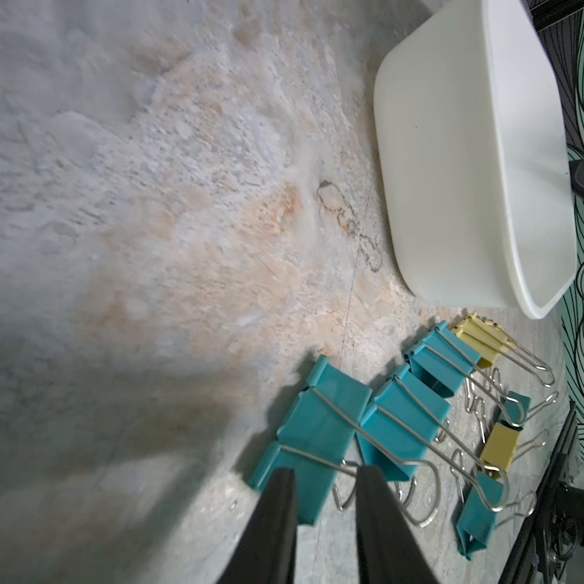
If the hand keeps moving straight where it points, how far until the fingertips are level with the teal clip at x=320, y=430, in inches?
~1 in.
